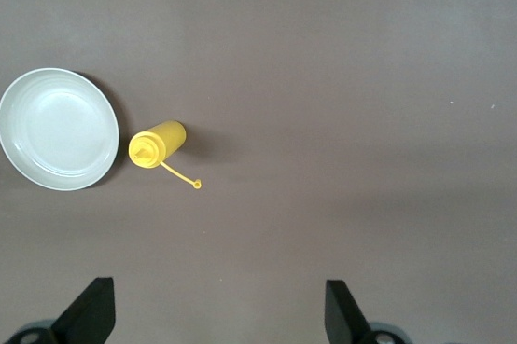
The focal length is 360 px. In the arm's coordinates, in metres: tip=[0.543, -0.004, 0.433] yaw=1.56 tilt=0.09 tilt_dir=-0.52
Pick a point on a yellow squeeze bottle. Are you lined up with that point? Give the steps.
Yellow squeeze bottle: at (154, 144)
Going straight down, the gripper lands at: (249, 141)
Error right in the image ≈ -0.113 m
Error up in the image ≈ 0.018 m
Image right, in the arm's axes = (cos(yaw), sin(yaw)) = (cos(1.56), sin(1.56)) = (0.011, 1.000)
Image up, in the arm's axes = (-sin(yaw), cos(yaw)) = (-1.000, 0.011)
Move = error right × image right + error up × image up = -0.113 × (0.011, 1.000) + 0.018 × (-1.000, 0.011) = (-0.019, -0.113) m
New position = tip + move = (0.543, -0.004) + (-0.019, -0.113) = (0.524, -0.117) m
Length of the move = √((-0.019)² + (-0.113)²) = 0.115 m
Lined up (within 0.02 m)? 0.115 ≥ 0.02, so no
